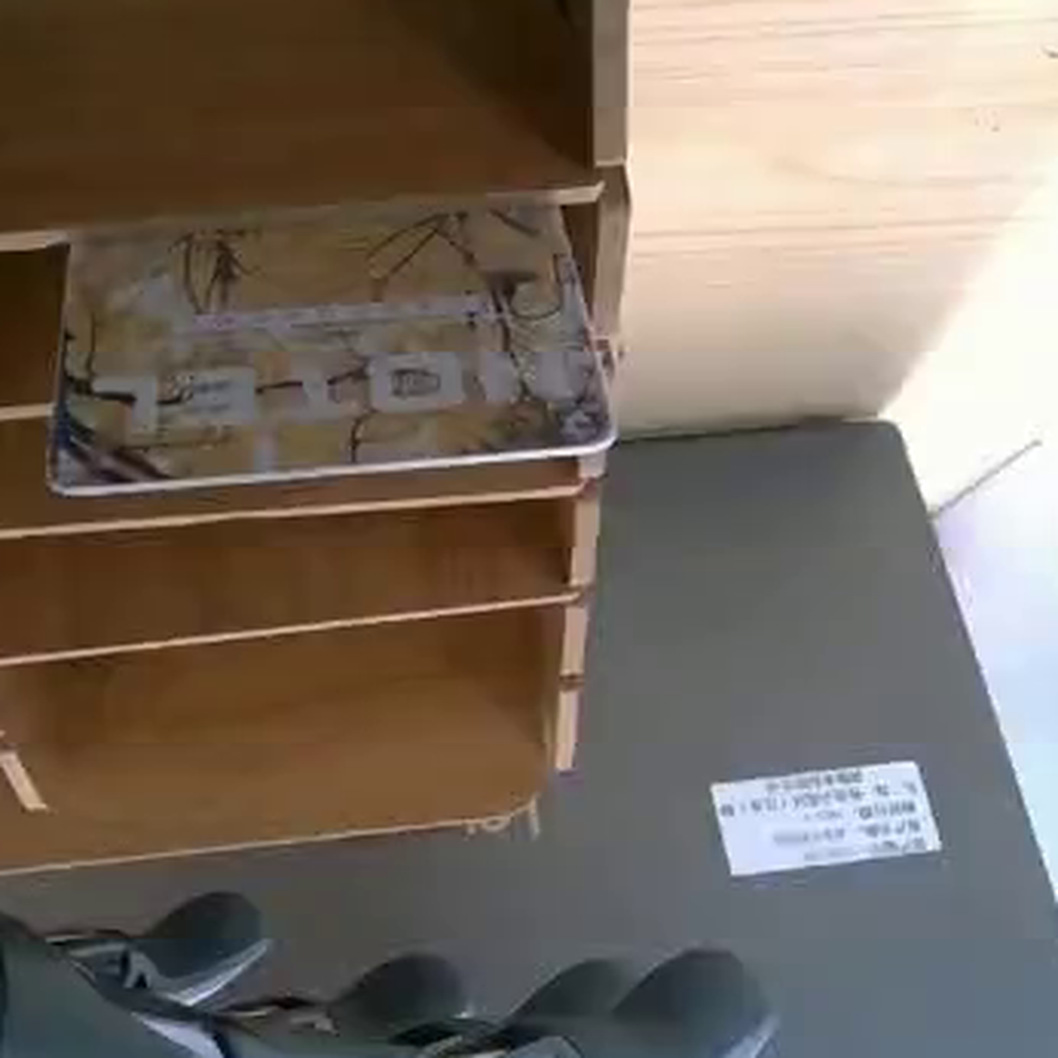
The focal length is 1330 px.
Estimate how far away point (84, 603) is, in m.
0.201
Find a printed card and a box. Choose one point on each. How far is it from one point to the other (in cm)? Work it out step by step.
Printed card: pixel (334, 356), depth ≈ 12.8 cm
Box: pixel (129, 631), depth ≈ 20.0 cm
Gap across the image ≈ 4.3 cm
Depth gap = 20.0 - 12.8 = 7.2 cm
Straight-line distance = sqrt(gap across the image^2 + depth gap^2) = sqrt(4.3^2 + 7.2^2) = 8.4 cm
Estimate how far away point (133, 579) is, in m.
0.202
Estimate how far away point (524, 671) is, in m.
0.249
